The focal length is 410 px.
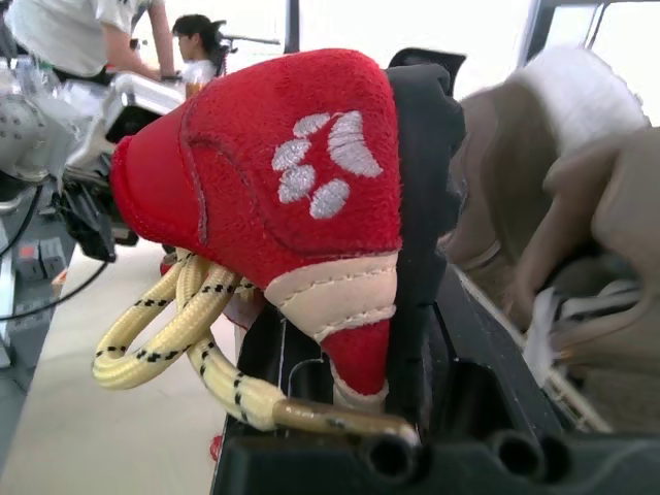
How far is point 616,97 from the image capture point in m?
0.171

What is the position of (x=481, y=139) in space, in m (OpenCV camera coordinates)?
(0.073, -0.050, 0.190)

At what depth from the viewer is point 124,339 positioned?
0.250ft

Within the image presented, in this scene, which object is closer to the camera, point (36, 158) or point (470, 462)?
point (470, 462)

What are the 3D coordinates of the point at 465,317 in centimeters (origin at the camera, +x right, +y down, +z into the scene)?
(2.3, 1.2, 6.8)

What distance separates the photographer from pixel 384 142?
5.6cm

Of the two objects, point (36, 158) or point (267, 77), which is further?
point (36, 158)

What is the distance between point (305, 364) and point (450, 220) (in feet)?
0.102

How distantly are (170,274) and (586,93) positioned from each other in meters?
0.188

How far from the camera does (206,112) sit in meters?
0.061

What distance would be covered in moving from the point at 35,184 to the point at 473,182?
308mm

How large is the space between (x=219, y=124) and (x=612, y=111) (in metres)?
0.181

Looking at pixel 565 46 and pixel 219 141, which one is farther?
pixel 565 46

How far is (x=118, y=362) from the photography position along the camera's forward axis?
0.070 meters

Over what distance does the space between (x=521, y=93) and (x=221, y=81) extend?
0.177 metres

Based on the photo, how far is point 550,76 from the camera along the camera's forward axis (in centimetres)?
19.0

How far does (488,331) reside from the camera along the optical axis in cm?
6.6

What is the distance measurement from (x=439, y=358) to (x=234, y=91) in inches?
2.03

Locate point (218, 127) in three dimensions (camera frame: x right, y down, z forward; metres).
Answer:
(-0.016, -0.018, 0.060)

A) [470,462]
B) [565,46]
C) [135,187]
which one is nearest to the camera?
[470,462]

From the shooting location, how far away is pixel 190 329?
2.63 inches

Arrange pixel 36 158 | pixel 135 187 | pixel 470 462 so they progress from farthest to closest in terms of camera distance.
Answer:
pixel 36 158, pixel 135 187, pixel 470 462

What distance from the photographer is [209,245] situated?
0.064 metres
